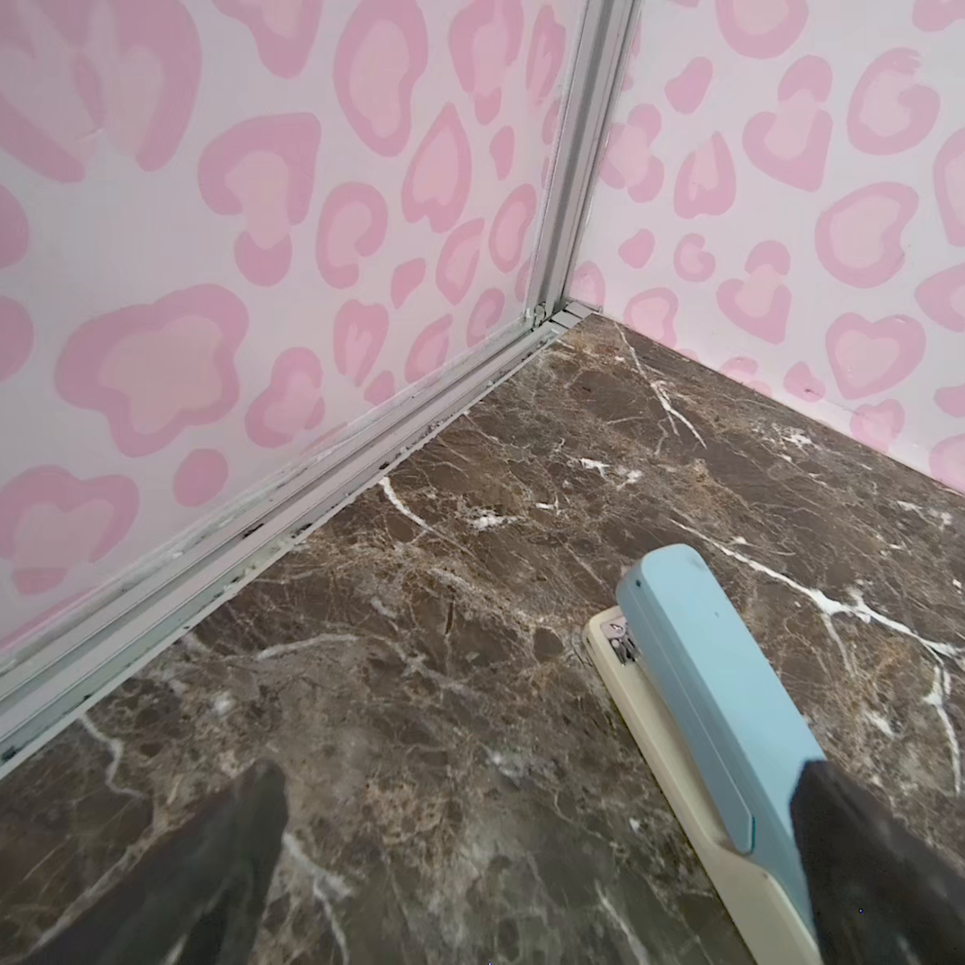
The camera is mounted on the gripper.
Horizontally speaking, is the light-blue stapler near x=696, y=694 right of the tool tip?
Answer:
yes
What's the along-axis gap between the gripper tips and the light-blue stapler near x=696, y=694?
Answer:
3 in
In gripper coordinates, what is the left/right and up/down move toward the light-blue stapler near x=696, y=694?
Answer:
2 in to the right, 3 in down
